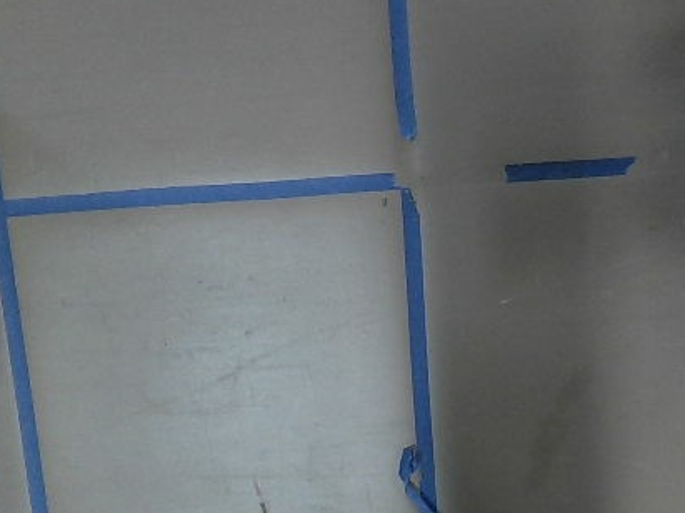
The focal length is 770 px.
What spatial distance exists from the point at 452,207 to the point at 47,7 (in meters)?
0.253

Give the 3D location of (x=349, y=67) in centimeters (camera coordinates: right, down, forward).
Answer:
(0.4, -10.6, 44.6)

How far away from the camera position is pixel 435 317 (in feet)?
1.489

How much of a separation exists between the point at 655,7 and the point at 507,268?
6.55 inches

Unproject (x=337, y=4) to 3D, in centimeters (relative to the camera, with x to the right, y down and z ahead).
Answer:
(-0.2, -14.0, 44.4)

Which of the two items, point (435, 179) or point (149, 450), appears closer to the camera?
point (435, 179)

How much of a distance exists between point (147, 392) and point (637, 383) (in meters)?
0.295

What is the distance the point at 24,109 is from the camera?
18.30 inches

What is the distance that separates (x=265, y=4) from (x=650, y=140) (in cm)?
23.0

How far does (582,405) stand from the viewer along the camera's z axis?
17.74 inches

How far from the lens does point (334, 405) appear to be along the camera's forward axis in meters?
0.464

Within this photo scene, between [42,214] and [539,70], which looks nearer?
[539,70]

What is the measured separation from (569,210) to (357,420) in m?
0.177

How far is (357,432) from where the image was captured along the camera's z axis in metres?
0.464

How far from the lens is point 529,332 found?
450 millimetres

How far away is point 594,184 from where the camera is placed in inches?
17.28

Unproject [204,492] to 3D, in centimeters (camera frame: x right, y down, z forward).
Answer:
(-8.5, 14.5, 47.6)

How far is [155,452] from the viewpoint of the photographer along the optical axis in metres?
0.476

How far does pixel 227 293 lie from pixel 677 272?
26.5 centimetres

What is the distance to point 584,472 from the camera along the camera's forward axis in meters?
0.454
